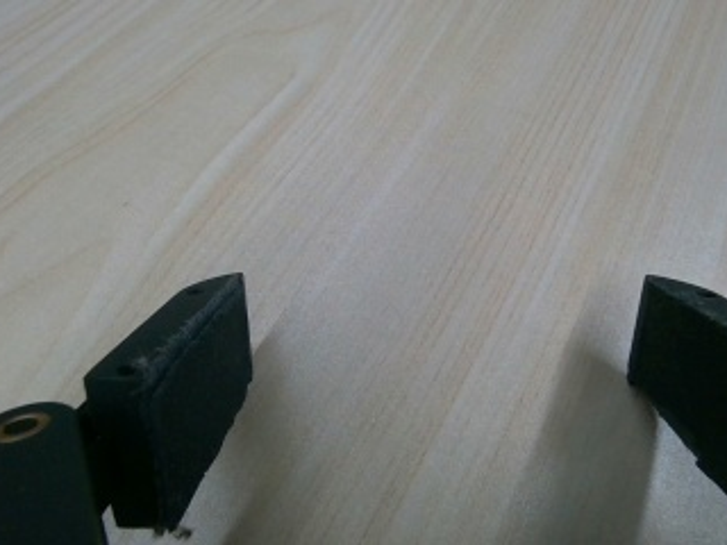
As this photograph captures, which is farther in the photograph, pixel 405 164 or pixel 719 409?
pixel 405 164

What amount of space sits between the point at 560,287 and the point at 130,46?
0.15 m

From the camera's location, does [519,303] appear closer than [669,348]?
No

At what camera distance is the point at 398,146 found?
0.438 feet

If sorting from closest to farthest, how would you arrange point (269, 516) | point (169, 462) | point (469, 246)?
point (169, 462)
point (269, 516)
point (469, 246)

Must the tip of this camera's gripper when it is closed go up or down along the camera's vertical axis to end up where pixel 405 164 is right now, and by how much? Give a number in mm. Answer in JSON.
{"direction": "up", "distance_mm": 36}

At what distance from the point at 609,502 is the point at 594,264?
52mm

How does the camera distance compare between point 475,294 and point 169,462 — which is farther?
point 475,294

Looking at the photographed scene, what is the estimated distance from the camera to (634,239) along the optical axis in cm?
11.6

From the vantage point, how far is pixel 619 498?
0.09 meters

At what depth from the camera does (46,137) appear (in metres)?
0.14

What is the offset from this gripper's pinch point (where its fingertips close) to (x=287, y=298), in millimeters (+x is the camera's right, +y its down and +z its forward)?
(-35, -2, 1)

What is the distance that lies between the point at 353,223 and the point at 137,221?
5.3 cm

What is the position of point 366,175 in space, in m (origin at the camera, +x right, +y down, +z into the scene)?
(0.001, -0.025, 0.129)

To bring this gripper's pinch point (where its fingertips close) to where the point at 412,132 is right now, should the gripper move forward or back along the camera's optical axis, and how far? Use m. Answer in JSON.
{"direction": "forward", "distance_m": 0.023}

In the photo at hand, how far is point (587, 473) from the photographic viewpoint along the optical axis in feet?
0.30

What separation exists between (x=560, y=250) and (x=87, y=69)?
14.6 centimetres

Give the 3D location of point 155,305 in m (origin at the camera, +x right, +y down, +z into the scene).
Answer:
(-0.047, 0.007, 0.114)

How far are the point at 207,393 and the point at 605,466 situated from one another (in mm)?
75

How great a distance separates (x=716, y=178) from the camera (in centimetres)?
12.4

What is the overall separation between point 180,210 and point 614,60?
135 mm

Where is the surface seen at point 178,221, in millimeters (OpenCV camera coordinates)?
(-45, -13, 125)

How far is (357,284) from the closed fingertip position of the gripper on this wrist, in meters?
0.02

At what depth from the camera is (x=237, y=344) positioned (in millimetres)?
86

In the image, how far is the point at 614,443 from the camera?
3.73 inches

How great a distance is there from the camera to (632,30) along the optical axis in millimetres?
154

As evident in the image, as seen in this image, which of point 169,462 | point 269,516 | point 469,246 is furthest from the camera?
point 469,246
